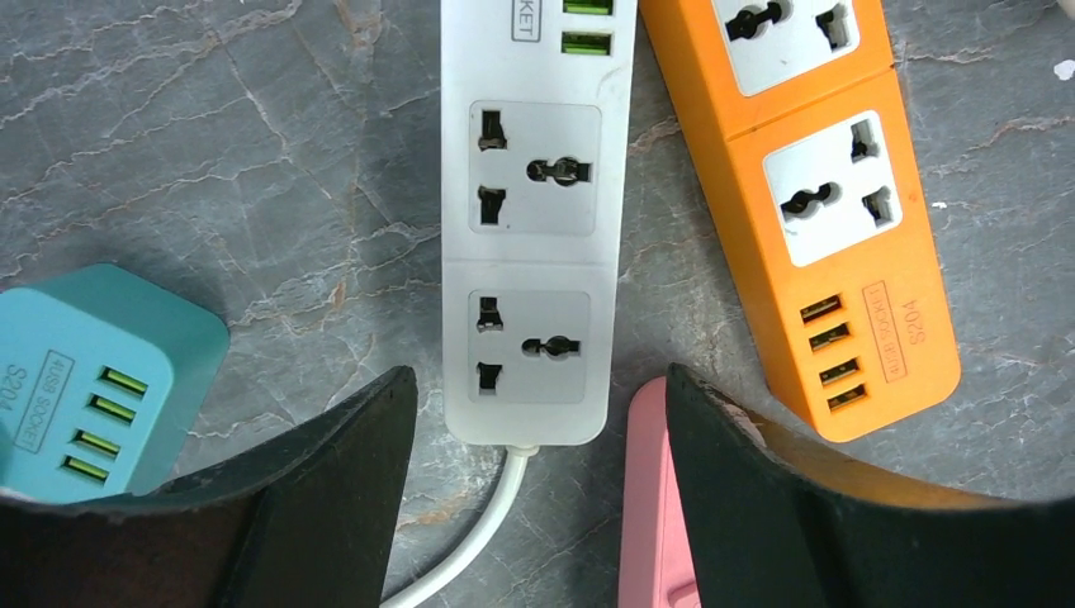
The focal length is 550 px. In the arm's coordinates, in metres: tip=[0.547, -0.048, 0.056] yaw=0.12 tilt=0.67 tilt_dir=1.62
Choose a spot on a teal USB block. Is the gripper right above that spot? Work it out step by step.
Teal USB block: pixel (113, 348)
Going straight down, the gripper lands at: (537, 363)
Gap right in the image ≈ -0.116 m
Gap up in the image ≈ 0.007 m
Image right, in the arm's axes = (cos(yaw), sin(yaw)) = (cos(0.12), sin(0.12)) = (0.993, 0.120)
Image up, in the arm's axes = (-sin(yaw), cos(yaw)) = (-0.120, 0.993)
Move = gap right · image right + gap up · image up = -0.116 · (0.993, 0.120) + 0.007 · (-0.120, 0.993) = (-0.116, -0.007) m
New position = tip + move = (0.547, -0.048) + (-0.116, -0.007) = (0.431, -0.055) m
Distance to move = √((-0.116)² + (-0.007)²) = 0.116 m
Lined up (within 0.02 m)? 0.116 ≥ 0.02, so no
